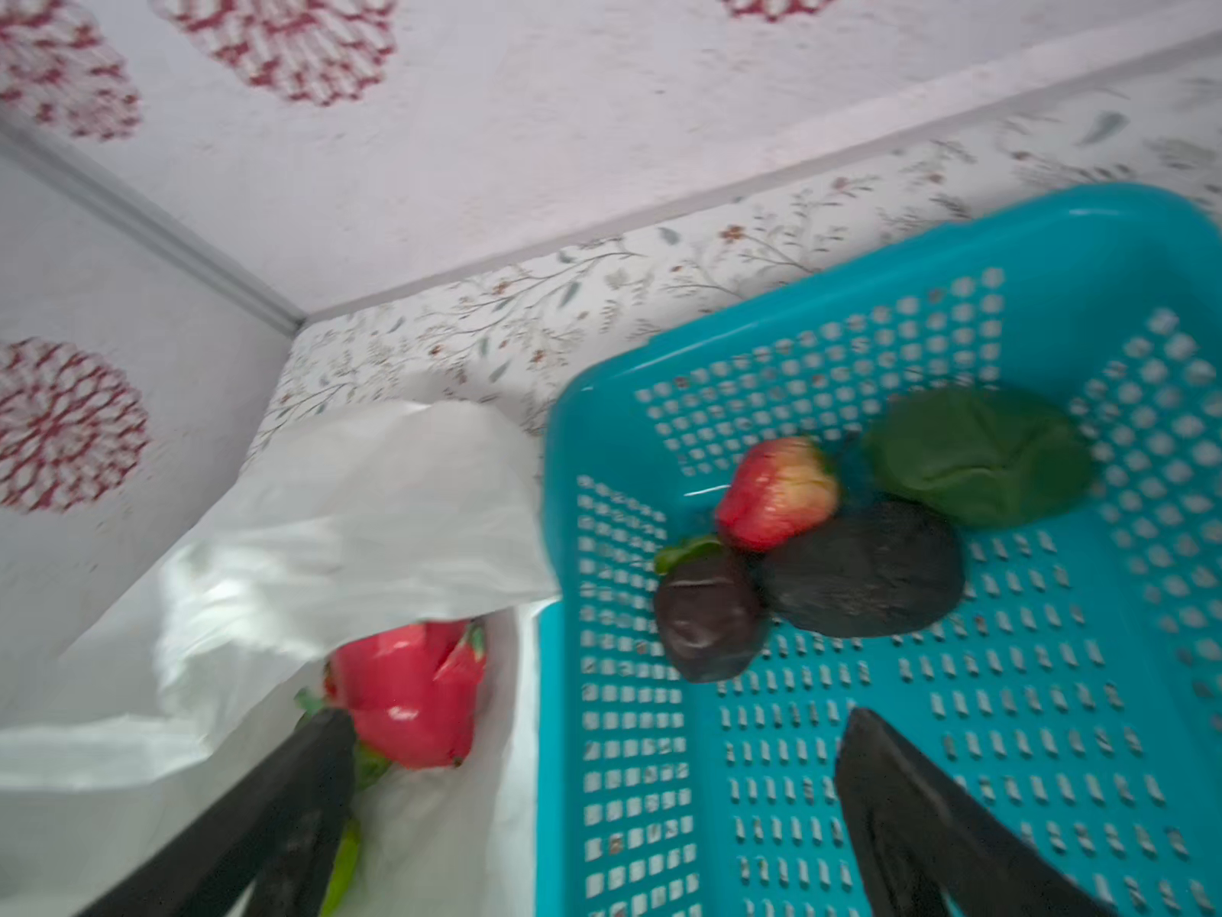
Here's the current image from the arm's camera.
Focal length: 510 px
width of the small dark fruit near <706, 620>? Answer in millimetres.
I'd put it at 53 mm.
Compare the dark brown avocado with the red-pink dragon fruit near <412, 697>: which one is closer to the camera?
The dark brown avocado is in front.
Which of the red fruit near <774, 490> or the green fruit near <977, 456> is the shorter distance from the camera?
the green fruit
